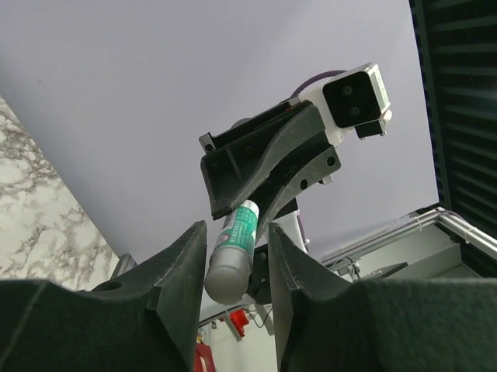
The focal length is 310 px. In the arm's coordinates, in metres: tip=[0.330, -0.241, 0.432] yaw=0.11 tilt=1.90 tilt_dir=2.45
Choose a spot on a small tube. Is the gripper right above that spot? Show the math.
Small tube: pixel (231, 257)
Going straight down, the gripper lands at: (237, 228)
Gap right in the picture ≈ 0.006 m
Gap up in the picture ≈ -0.024 m
Picture right, in the arm's axes = (cos(yaw), sin(yaw)) = (cos(0.11), sin(0.11)) = (0.994, 0.110)
Picture up, in the arm's axes = (-sin(yaw), cos(yaw)) = (-0.110, 0.994)
Move = gap right × picture right + gap up × picture up = 0.006 × (0.994, 0.110) + (-0.024) × (-0.110, 0.994) = (0.009, -0.023) m
Goal = tip + move = (0.330, -0.241) + (0.009, -0.023) = (0.339, -0.264) m
Length of the move = √(0.009² + (-0.023)²) = 0.025 m
Lined up (within 0.02 m)? 0.025 ≥ 0.02, so no
